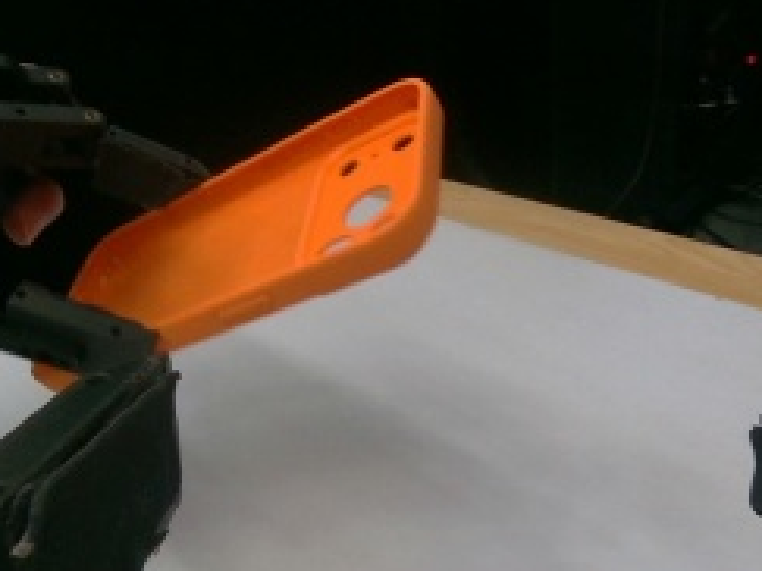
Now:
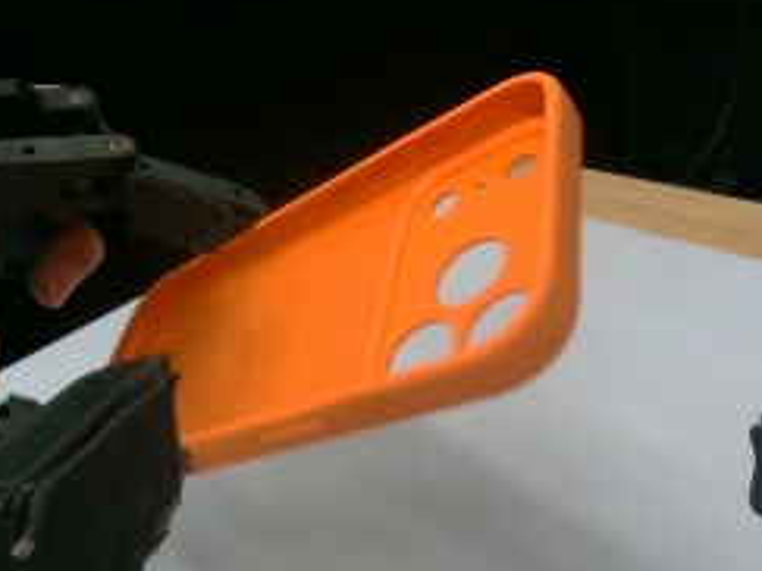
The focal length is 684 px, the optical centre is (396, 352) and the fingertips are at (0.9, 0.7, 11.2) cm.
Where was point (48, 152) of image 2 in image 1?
[35, 114]
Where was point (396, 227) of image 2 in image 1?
[314, 184]
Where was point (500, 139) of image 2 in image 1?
[390, 124]
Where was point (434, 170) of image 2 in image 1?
[343, 146]
